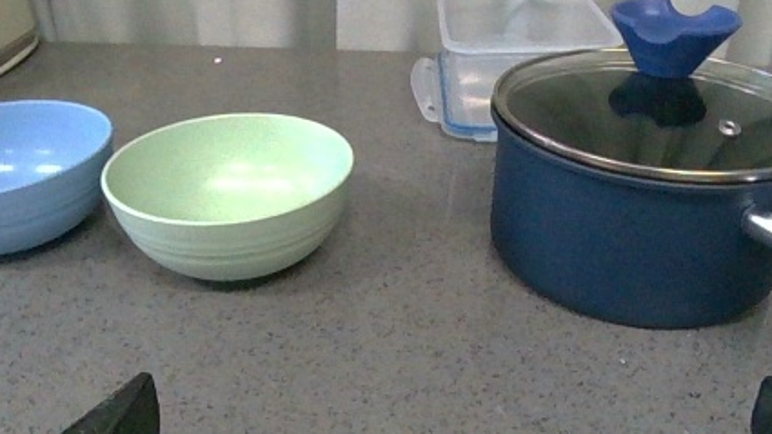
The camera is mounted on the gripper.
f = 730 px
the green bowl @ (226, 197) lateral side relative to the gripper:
Left.
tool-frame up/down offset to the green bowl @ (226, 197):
13.1 centimeters down.
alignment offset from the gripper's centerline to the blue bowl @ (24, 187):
19.0 centimeters to the left and 9.3 centimeters down.
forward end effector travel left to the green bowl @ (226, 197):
31.3 centimeters.
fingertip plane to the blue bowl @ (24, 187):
25.1 centimeters.
